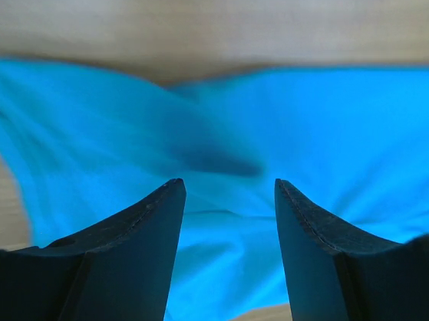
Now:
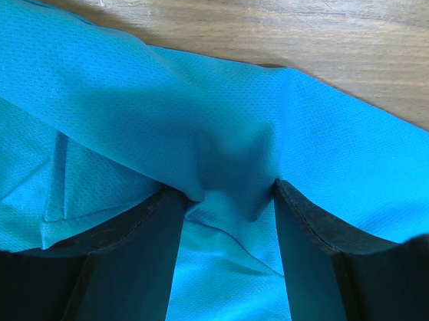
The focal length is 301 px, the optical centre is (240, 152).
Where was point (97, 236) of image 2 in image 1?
on the gripper
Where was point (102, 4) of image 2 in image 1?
moved
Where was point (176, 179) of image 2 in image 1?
moved
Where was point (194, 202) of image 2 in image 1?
moved
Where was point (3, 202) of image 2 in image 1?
out of view
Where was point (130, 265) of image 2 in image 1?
on the gripper
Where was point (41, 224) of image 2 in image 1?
out of view
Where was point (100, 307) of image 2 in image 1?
on the gripper
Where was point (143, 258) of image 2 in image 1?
on the gripper
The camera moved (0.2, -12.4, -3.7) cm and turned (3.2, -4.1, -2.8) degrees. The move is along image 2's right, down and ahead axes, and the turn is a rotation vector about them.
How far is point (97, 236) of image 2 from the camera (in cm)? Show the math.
Same point in image 1: it moves with the camera, so can't triangulate
Depth ≈ 7.9 cm
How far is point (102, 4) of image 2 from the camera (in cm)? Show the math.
Same point in image 1: it moved, so can't triangulate
Depth ≈ 11.2 cm
